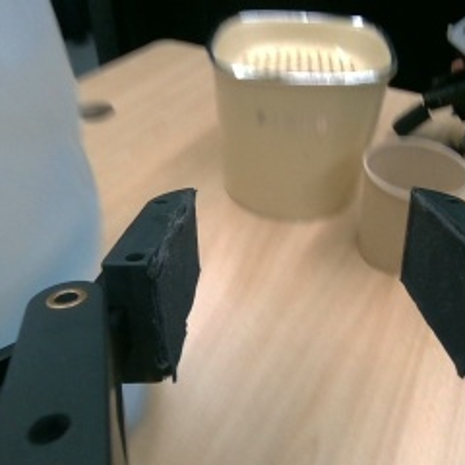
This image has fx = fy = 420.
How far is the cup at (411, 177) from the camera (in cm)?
31.5
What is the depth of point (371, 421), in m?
0.243
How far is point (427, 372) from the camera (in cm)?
26.7
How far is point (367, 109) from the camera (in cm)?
31.2
